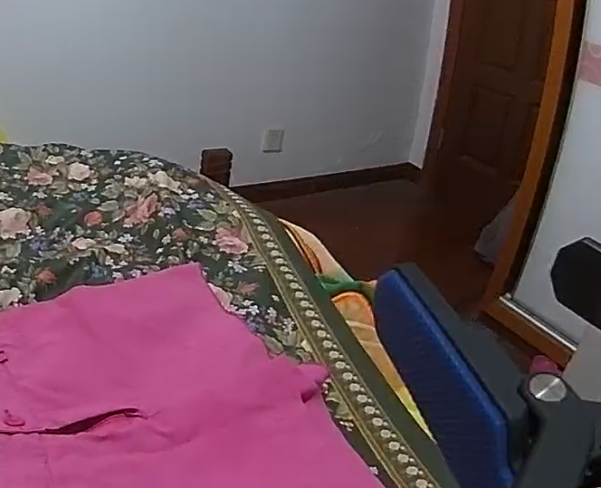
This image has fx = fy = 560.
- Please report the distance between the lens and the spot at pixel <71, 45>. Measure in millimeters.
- 1518 mm
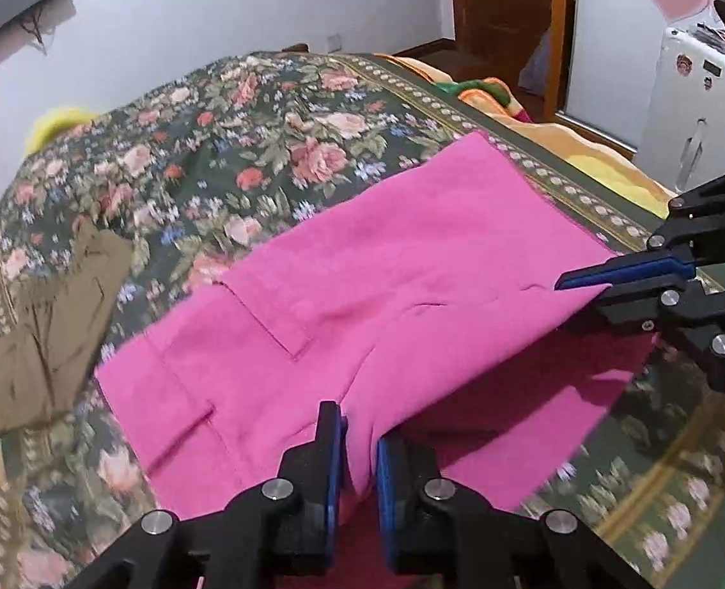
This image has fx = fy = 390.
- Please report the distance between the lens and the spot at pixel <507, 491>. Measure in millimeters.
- 132 mm
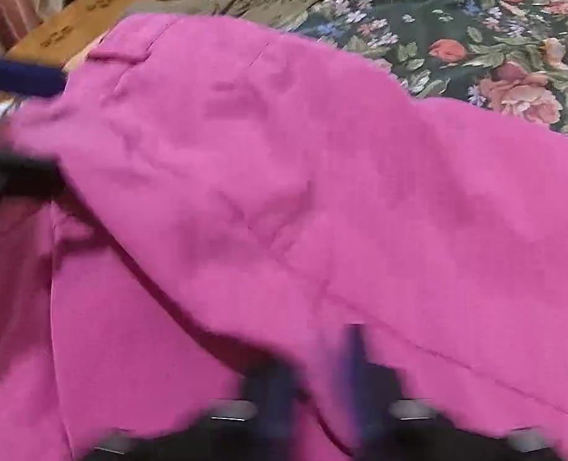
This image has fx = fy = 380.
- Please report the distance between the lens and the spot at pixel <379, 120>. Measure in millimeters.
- 161 mm
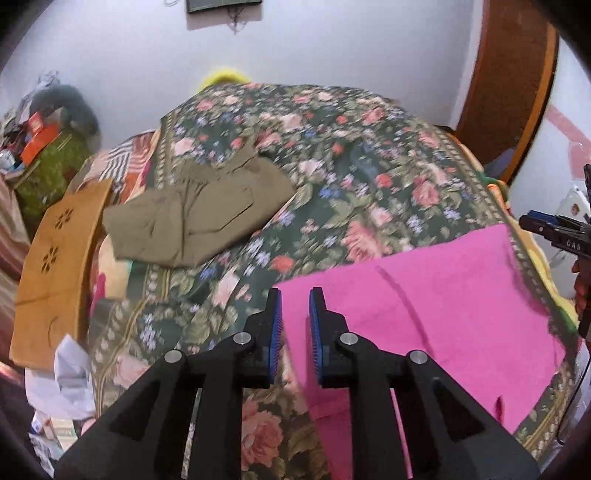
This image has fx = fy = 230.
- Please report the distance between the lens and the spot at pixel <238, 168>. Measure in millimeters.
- 384 mm
